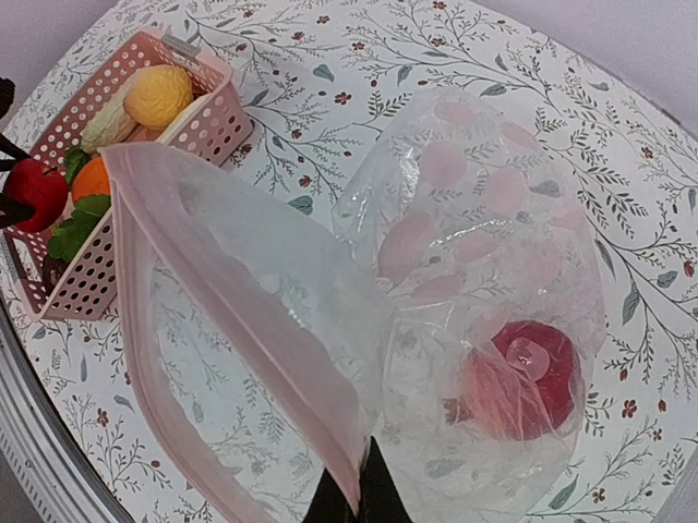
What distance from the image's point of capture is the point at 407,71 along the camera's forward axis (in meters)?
0.353

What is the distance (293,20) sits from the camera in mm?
403

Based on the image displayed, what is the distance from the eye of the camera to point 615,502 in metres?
0.215

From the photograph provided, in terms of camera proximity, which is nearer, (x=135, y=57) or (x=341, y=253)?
(x=341, y=253)

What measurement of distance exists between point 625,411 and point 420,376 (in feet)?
0.613

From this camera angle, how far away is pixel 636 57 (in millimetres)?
291

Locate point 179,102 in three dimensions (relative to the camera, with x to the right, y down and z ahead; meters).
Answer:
(-0.175, -0.160, 0.329)

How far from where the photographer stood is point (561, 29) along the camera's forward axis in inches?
13.36

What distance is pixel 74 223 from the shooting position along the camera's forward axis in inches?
10.42

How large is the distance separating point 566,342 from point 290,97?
1.145 feet

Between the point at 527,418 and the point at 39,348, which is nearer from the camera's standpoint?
the point at 527,418

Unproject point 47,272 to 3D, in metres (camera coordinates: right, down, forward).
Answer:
(-0.289, 0.013, 0.273)

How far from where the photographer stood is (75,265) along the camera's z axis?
10.08 inches

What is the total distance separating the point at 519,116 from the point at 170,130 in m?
0.339

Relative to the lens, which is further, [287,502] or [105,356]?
[105,356]

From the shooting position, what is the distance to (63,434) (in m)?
0.300

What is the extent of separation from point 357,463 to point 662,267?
0.346 meters

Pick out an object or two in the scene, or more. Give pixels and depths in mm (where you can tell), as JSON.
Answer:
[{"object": "zipper", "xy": [263, 343]}, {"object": "zip-top bag", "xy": [469, 218], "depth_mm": 293}]
